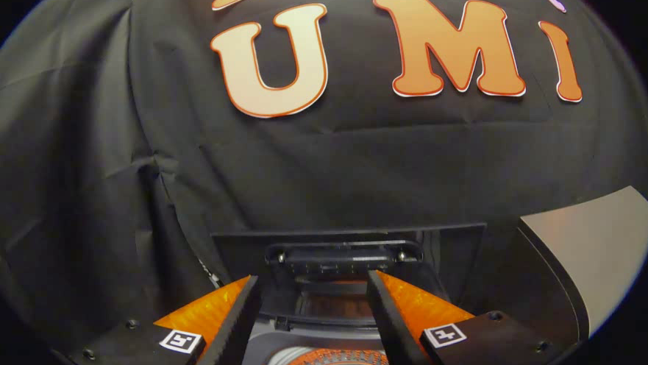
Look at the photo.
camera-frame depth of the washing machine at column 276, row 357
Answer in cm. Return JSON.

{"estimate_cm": 38.3}

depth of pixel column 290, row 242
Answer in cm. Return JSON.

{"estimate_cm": 29.5}

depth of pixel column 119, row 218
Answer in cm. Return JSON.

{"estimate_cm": 48.9}

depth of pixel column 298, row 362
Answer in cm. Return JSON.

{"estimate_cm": 37.0}

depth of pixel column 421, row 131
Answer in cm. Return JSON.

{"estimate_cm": 52.3}

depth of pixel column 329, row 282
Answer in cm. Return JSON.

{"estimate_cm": 30.3}

